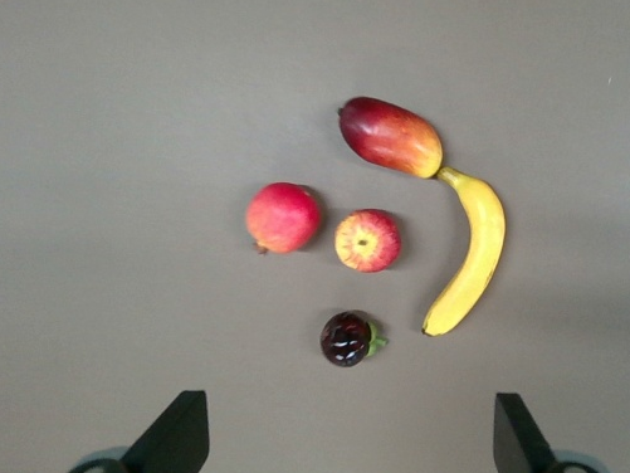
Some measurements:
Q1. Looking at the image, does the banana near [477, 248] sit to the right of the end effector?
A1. Yes

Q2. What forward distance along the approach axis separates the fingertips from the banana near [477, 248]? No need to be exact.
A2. Around 37 centimetres to go.

